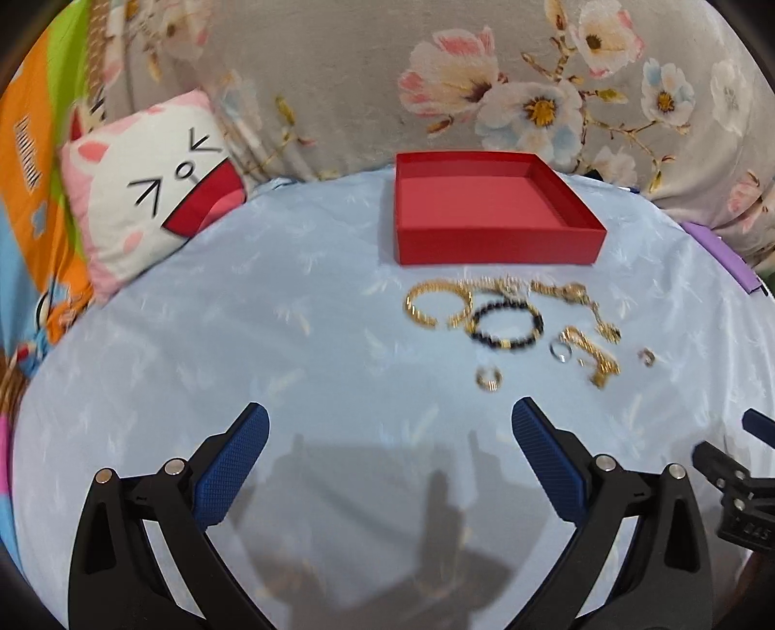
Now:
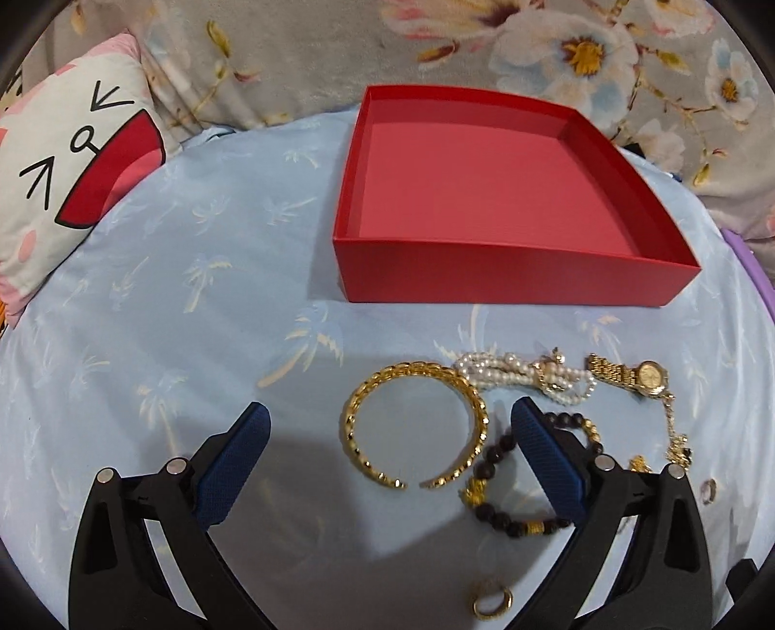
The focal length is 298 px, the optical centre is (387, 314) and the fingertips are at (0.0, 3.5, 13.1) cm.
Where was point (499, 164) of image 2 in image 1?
[483, 199]
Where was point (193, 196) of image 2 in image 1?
[284, 221]
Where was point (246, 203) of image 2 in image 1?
[328, 225]
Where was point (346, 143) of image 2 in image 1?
[387, 189]
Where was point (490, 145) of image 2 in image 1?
[478, 188]
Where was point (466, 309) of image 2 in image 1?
[466, 266]
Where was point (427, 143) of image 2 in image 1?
[437, 190]
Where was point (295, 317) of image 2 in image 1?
[373, 273]
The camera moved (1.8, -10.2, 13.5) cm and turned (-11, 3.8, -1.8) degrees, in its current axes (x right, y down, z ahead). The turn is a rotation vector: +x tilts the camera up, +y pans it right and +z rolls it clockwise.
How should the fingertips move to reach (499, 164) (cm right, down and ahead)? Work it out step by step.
In image 1: (483, 199)
Lens distortion: too large to triangulate
Depth ≈ 23.5 cm
Right of the camera ≈ 10.3 cm
Down from the camera ≈ -13.8 cm
From the fingertips = (right, down, depth) - fingertips = (10.3, -13.8, 23.5) - (0.0, 3.5, 13.1) = (10.3, -17.3, 10.4) cm
Would the fingertips close on that exact spot? no
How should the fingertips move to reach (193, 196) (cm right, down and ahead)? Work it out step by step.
In image 1: (284, 221)
Lens distortion: too large to triangulate
Depth ≈ 23.1 cm
Right of the camera ≈ -19.0 cm
Down from the camera ≈ -11.7 cm
From the fingertips = (right, down, depth) - fingertips = (-19.0, -11.7, 23.1) - (0.0, 3.5, 13.1) = (-19.0, -15.2, 10.0) cm
Would the fingertips close on that exact spot? no
